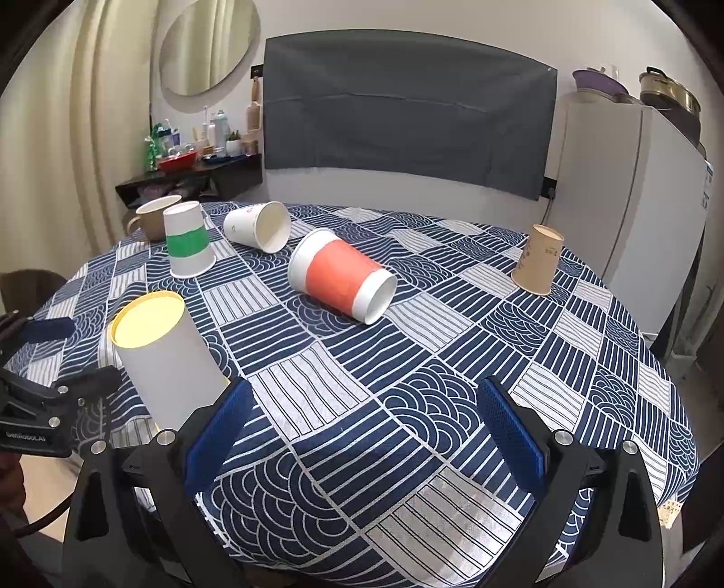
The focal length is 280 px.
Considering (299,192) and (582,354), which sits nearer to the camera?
(582,354)

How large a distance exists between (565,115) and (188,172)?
4.880 feet

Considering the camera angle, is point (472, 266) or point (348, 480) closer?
point (348, 480)

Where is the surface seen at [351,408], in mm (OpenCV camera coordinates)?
(-7, 78, 194)

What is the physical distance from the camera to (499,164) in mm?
889

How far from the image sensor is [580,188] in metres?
0.705

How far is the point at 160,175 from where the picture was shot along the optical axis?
821 mm

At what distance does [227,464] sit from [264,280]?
0.228m

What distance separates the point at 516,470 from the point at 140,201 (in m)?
1.425

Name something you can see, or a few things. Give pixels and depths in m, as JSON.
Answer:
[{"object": "orange-banded cup", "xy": [342, 276], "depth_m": 0.249}, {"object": "brown paper cup", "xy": [540, 260], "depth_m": 0.323}, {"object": "green-banded cup", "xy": [187, 247], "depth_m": 0.305}]

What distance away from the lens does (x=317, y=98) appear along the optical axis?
847 millimetres

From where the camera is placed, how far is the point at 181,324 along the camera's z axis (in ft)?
0.424

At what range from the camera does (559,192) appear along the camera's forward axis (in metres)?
0.861

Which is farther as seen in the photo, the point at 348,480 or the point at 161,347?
the point at 348,480

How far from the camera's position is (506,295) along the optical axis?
1.089 ft

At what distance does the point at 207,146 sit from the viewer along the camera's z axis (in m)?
0.955

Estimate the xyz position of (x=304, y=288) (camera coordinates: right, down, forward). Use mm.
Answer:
(-56, -13, 273)

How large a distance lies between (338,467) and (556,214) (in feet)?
3.898
